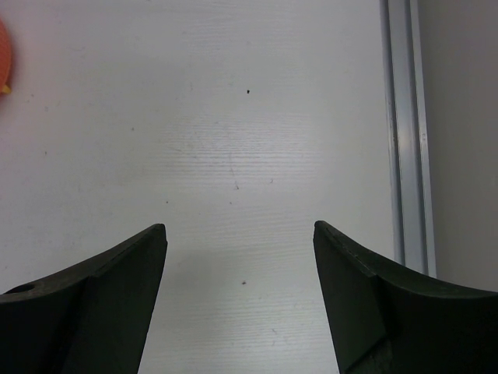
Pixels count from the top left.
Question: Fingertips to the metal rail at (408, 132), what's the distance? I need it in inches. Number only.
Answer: 12.0

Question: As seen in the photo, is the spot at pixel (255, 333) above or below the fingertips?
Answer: below

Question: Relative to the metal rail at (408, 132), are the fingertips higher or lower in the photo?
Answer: lower

